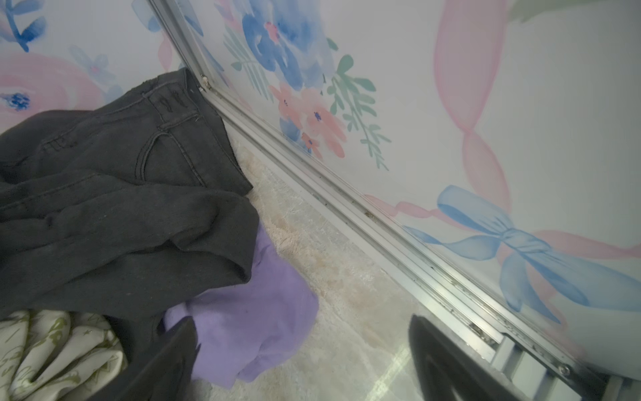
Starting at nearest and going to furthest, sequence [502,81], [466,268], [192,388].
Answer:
[502,81], [192,388], [466,268]

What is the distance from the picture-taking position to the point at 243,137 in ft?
1.266

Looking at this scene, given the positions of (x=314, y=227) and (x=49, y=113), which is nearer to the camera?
(x=314, y=227)

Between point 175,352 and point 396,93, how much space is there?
0.206 metres

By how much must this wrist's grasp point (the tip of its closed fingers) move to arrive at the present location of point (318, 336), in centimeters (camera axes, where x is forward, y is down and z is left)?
(14.8, 8.7, -1.7)

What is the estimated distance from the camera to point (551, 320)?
0.755 feet

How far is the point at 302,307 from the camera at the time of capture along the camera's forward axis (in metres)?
0.244

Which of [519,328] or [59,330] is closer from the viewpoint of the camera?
[59,330]

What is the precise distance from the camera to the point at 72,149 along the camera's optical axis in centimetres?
29.8

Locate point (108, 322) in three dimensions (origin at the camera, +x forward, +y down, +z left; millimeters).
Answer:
(241, 123, 211)

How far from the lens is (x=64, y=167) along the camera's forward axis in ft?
0.947

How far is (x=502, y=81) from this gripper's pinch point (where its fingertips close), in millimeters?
162

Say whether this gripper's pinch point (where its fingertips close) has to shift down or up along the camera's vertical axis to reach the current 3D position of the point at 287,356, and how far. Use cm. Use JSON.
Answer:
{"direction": "down", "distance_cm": 10.1}

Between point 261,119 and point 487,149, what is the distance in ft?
1.231

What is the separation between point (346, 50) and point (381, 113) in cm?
5.9

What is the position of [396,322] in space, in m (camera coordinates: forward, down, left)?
(0.239, 0.122, -0.098)

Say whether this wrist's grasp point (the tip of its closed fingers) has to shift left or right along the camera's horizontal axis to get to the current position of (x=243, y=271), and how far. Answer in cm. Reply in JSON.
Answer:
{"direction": "left", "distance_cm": 6.6}

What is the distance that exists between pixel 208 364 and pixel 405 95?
0.916 ft

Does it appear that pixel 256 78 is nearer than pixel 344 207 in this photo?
No

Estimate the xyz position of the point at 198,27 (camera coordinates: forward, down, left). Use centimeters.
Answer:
(37.7, -27.2, 17.8)

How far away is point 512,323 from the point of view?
9.79 inches

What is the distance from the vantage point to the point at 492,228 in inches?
8.01

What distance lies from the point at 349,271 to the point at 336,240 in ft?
0.124

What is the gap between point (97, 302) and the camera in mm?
215

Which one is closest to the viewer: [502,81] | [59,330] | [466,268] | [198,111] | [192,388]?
[502,81]

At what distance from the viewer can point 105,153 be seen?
28.8cm

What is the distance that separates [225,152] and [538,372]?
42.3cm
